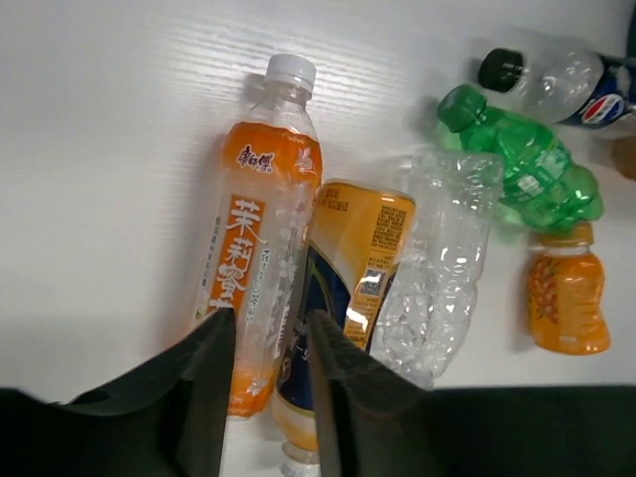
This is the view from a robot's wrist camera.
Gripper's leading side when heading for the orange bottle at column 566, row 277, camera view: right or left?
Right

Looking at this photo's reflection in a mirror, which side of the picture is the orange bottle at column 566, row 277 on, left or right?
Left

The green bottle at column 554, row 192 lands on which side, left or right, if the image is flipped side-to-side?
Left

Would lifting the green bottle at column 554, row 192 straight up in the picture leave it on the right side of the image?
Yes

